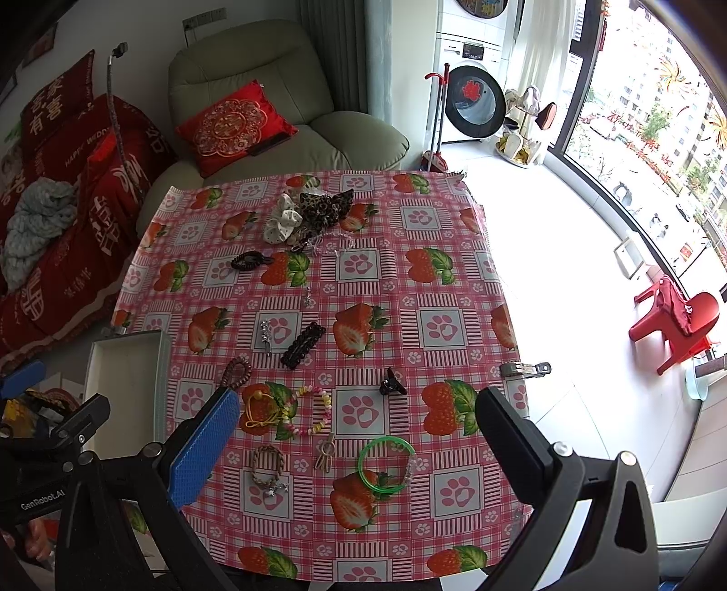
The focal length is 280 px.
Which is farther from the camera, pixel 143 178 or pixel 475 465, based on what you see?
pixel 143 178

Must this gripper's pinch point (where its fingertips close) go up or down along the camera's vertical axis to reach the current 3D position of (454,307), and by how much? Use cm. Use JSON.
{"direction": "up", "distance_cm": 4.2}

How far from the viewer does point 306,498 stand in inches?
11.78

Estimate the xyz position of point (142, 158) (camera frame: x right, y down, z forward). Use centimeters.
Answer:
(-108.7, -77.3, 95.4)

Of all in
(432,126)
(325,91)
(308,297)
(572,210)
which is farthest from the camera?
(572,210)

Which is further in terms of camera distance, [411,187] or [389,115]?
[389,115]

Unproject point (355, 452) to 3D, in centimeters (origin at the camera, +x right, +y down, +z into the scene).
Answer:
(-0.1, 18.4, 32.9)

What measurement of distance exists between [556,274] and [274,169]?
142.0 cm

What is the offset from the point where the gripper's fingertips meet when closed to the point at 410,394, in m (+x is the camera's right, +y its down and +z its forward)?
(0.074, 0.078, 0.237)

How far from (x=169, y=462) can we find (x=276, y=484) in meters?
0.313

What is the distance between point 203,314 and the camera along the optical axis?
43.7cm

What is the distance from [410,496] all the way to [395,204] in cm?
53.1

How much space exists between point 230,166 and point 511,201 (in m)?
1.587

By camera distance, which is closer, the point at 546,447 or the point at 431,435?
the point at 546,447

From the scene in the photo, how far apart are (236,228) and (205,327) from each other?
0.759 ft

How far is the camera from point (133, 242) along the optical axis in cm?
84.8

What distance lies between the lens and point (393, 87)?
93.1 cm

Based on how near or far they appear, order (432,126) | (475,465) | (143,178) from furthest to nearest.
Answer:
(432,126) → (143,178) → (475,465)

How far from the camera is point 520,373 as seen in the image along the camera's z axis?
373 mm

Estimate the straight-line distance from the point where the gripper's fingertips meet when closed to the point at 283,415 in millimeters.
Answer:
261

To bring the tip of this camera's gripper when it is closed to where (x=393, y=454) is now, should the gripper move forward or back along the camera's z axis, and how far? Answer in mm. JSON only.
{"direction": "forward", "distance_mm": 199}

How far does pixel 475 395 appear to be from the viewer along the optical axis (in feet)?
1.185

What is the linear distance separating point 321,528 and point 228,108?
1.341 metres

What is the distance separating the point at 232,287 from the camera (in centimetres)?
46.3

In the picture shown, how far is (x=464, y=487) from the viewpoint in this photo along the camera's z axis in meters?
0.298

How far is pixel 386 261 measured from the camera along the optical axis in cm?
47.8

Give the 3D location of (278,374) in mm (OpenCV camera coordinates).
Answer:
(-112, 93, 385)
